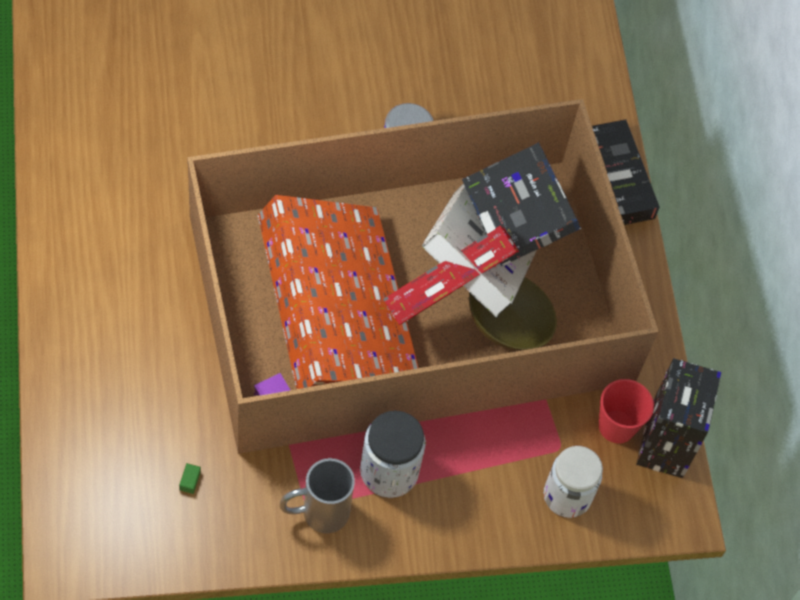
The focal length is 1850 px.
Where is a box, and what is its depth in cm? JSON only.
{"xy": [450, 275], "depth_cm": 263.4}
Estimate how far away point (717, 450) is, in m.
3.20
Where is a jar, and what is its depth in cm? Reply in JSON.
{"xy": [573, 481], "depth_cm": 256.2}
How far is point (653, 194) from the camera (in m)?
2.88
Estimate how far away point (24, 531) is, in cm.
257.6
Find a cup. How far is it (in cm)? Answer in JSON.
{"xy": [624, 410], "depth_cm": 272.8}
